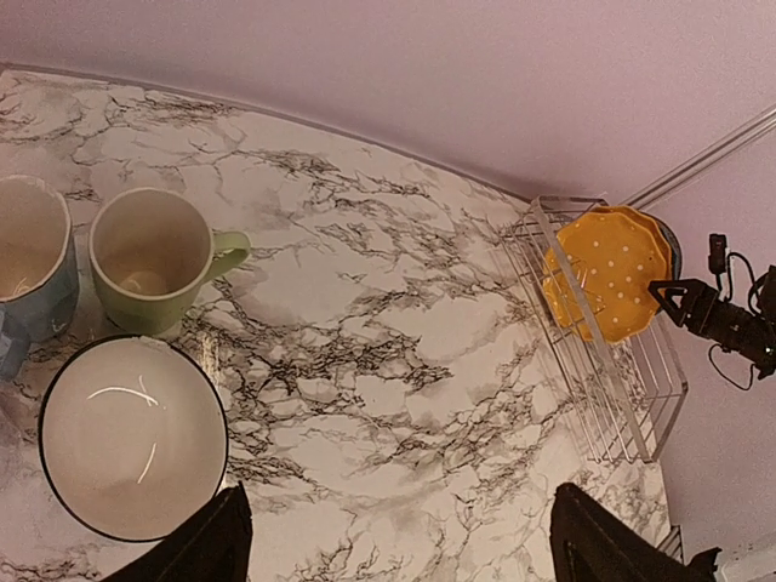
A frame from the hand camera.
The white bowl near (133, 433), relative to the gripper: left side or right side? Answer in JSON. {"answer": "left"}
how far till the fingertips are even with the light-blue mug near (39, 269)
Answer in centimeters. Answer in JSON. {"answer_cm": 15.4}
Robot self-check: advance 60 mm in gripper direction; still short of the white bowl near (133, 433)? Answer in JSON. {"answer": true}
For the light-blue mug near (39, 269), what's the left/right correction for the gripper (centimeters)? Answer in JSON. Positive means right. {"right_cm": -27.2}
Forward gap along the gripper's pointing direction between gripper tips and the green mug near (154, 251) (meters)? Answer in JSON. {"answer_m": 0.201}
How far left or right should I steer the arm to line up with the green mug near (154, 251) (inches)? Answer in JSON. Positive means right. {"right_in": -7.3}
